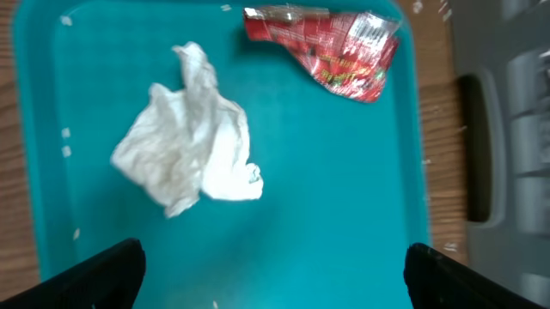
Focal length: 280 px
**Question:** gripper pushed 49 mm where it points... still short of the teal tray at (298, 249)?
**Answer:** yep

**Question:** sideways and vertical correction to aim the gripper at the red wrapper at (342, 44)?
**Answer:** Roughly 54 mm right and 54 mm up.

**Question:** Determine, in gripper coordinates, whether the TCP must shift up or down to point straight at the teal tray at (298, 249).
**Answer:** Move down.

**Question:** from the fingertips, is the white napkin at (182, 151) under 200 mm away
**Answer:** yep

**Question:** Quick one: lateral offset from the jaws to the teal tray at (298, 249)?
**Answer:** Approximately 20 mm right.

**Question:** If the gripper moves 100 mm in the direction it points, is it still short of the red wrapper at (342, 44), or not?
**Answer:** yep

